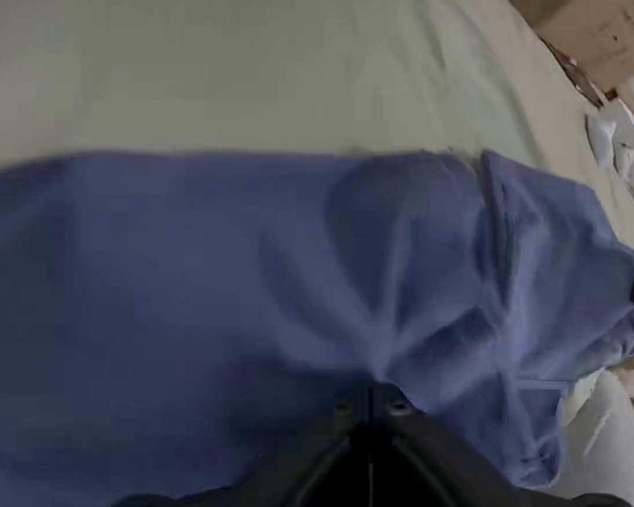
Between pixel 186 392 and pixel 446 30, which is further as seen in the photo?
pixel 446 30

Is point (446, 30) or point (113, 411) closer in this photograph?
point (113, 411)

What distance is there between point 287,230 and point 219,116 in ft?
0.213

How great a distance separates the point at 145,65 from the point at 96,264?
3.96 inches

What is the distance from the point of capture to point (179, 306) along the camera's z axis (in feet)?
0.361

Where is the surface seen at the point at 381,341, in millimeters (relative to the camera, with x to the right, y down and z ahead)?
(24, 34, 122)

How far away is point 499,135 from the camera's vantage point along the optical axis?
0.766 ft

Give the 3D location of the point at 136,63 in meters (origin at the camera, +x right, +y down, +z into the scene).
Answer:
(-0.094, -0.092, 0.134)

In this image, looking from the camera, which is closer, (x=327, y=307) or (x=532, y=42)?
(x=327, y=307)

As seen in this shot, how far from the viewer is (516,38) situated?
1.241 ft

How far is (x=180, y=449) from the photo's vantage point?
0.313 ft

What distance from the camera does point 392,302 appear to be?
0.128m

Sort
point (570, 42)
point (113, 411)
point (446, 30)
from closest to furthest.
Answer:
1. point (113, 411)
2. point (446, 30)
3. point (570, 42)

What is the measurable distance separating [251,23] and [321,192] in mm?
122

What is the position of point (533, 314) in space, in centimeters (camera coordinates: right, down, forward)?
(12.0, 3.5, 15.7)

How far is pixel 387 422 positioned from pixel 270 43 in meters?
0.195

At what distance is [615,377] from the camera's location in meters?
0.224

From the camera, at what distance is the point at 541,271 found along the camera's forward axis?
16.4 cm

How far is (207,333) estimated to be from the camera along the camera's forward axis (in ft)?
0.362

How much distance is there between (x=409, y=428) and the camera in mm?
73

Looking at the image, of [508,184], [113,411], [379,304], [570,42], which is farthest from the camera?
[570,42]

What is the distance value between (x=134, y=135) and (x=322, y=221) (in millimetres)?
91

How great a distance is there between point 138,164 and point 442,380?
155 millimetres
